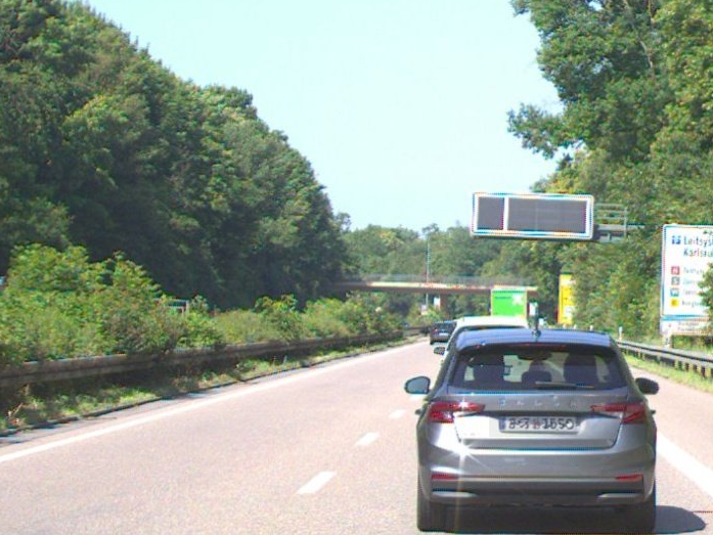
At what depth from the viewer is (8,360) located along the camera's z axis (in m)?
46.3

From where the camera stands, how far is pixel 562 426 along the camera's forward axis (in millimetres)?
23519

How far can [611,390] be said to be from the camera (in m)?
23.3

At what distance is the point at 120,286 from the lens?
6640 centimetres
